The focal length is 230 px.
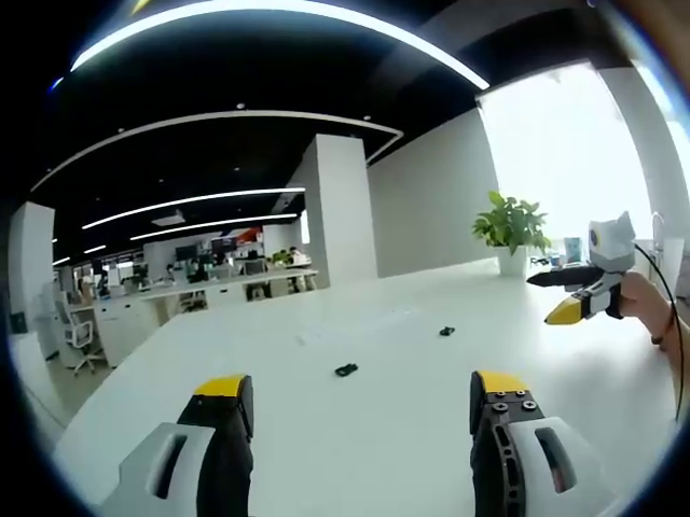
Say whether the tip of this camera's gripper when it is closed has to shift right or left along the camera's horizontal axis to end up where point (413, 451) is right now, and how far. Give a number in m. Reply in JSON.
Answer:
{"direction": "right", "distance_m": 0.049}

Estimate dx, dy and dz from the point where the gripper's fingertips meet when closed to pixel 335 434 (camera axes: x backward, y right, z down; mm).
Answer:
(-40, -15, 97)

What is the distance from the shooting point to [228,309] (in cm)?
69.7

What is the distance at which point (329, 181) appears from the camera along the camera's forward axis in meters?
2.473

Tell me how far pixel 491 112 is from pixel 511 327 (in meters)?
2.610

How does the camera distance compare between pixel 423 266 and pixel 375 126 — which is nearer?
pixel 375 126

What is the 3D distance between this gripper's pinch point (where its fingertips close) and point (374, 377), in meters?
0.164

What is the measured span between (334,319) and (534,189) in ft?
7.389

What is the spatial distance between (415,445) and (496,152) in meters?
2.620

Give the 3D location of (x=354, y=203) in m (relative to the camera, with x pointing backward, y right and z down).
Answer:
(-2.574, -0.009, -0.774)

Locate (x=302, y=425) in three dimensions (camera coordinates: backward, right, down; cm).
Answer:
(-17.6, -5.0, 14.9)

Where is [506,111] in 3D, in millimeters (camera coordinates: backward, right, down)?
(-1559, 1598, -1673)

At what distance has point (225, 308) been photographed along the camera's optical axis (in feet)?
2.340

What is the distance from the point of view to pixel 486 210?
2060 millimetres

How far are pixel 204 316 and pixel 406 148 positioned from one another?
127.95 inches

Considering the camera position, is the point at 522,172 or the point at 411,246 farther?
the point at 411,246

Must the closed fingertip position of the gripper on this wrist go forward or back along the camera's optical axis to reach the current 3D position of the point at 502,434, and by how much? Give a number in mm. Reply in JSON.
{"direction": "back", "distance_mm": 76}

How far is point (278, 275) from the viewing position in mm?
2220

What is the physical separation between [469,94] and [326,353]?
2.846 m

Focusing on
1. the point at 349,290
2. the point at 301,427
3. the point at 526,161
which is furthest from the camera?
the point at 526,161

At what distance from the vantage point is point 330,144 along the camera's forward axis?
251.7 cm

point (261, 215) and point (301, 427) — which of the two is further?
point (261, 215)

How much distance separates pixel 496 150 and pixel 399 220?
1754 millimetres

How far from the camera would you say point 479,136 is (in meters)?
1.926

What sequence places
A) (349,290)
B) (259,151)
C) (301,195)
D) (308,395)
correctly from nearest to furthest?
(308,395)
(349,290)
(259,151)
(301,195)

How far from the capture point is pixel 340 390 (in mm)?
238

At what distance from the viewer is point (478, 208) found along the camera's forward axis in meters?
2.152
